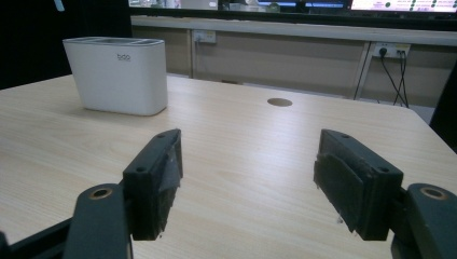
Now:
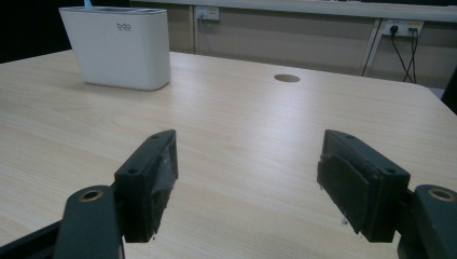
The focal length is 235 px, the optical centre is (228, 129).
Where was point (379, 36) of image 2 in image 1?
[370, 57]
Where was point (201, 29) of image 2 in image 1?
[198, 51]
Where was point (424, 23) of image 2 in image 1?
[410, 45]
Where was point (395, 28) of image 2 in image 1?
[383, 50]
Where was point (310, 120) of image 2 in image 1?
[302, 144]
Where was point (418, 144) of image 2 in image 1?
[405, 167]
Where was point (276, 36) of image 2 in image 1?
[271, 57]
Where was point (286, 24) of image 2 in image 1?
[280, 46]
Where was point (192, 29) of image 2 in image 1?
[189, 51]
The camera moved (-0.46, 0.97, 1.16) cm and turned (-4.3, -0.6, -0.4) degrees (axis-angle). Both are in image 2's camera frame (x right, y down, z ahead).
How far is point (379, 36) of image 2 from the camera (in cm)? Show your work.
Same point in image 1: (370, 57)
Lens distortion: small
Without the rotation = (370, 57) rotated by (4.3, 0.6, 0.4) degrees = (378, 38)
Shift in y = 38 - 36 = 2 px, too small to triangulate
Depth ≈ 132.5 cm
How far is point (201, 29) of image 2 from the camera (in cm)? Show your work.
Same point in image 1: (198, 51)
Lens distortion: small
Without the rotation = (198, 51) rotated by (4.3, 0.6, 0.4) degrees = (200, 31)
Shift in y = 31 - 29 = 2 px, too small to triangulate
Depth ≈ 169.4 cm
